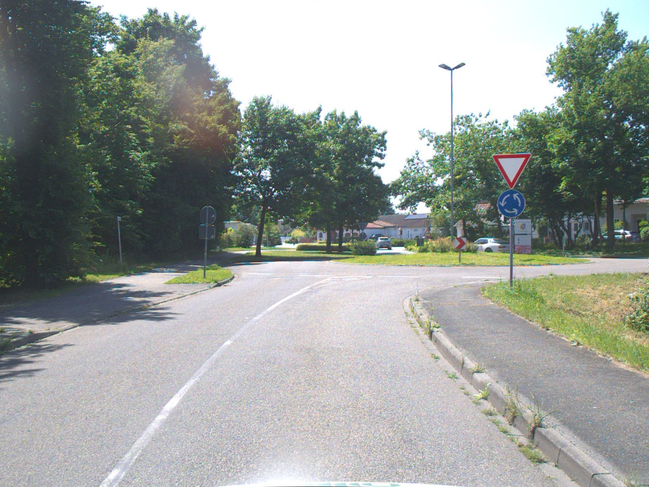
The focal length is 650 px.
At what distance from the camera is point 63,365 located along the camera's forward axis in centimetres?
824

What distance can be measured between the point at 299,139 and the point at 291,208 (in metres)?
5.57

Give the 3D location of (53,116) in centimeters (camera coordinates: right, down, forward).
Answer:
(-796, -355, 1912)

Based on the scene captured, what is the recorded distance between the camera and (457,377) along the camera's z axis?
24.2 ft

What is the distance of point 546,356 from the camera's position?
310 inches

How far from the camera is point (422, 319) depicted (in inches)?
462

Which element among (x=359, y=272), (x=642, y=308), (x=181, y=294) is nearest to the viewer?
(x=642, y=308)

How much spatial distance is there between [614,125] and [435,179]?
60.6ft

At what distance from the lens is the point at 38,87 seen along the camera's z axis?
19.8m

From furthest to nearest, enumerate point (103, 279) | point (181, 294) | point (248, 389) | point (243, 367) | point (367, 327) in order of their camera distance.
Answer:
point (103, 279), point (181, 294), point (367, 327), point (243, 367), point (248, 389)

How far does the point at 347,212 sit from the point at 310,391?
5427cm

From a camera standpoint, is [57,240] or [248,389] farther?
[57,240]

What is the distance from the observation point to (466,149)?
54668mm

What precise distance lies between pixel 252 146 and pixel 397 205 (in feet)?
68.3

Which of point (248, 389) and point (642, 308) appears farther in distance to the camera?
point (642, 308)

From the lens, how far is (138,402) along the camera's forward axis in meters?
6.10

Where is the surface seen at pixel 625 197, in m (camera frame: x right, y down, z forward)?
(21.63, -3.13, 47.48)

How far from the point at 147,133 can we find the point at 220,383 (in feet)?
96.2

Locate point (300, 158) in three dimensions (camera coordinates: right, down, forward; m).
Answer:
(-1.53, -5.23, 42.33)

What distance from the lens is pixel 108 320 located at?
42.2 ft

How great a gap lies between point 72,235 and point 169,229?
1763 cm

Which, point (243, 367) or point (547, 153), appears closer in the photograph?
point (243, 367)

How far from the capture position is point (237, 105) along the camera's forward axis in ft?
154
